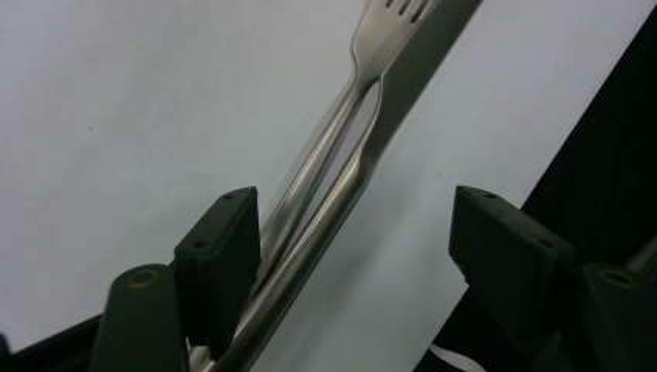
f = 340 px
### Depth to the spot at (532, 68), please. (Unit: metres)
around 0.136 m

### How do the spot at (44, 140) and the spot at (569, 256) compare, which is closer to the camera?
the spot at (569, 256)

### between the spot at (561, 223) and the spot at (298, 27) which is further from camera
the spot at (561, 223)

